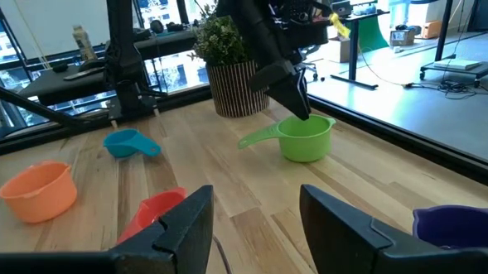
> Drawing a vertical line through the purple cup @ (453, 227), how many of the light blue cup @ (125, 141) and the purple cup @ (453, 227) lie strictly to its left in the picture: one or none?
one
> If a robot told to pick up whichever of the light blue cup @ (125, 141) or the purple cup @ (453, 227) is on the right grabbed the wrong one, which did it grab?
the light blue cup
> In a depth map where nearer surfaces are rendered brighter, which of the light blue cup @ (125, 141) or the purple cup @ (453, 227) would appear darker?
the light blue cup
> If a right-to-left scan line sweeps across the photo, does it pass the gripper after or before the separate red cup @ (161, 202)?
before
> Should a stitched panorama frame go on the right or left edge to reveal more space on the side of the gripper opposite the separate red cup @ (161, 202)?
right
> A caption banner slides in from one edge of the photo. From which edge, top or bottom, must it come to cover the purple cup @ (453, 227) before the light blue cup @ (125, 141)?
bottom
